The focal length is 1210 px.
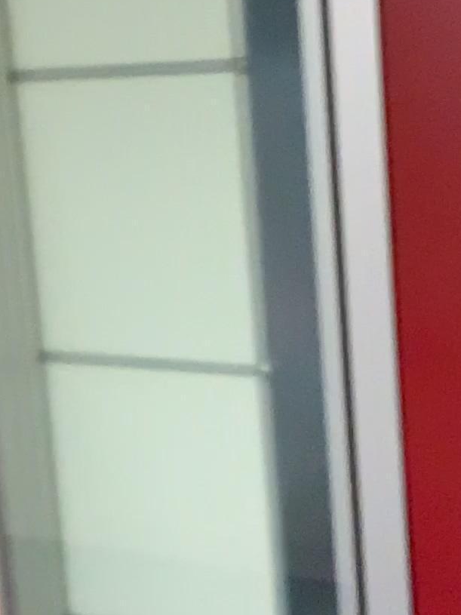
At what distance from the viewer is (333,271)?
1201 mm

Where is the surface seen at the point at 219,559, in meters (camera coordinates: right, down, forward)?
(-0.01, 0.30, 1.49)

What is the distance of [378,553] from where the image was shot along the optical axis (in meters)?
1.25

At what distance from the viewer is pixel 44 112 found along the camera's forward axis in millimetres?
1451

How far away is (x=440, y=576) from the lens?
4.04 feet

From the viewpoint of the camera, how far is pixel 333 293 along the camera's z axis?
3.96 feet

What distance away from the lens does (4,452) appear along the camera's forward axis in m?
1.50

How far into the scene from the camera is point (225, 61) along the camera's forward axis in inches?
52.1

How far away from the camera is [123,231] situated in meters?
1.44

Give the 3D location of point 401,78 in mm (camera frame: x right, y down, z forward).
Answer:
(160, -215, 1124)

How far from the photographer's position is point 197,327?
4.69 feet

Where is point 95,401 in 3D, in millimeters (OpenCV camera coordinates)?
(-167, 115, 1522)

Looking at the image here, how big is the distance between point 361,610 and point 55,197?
0.60 metres
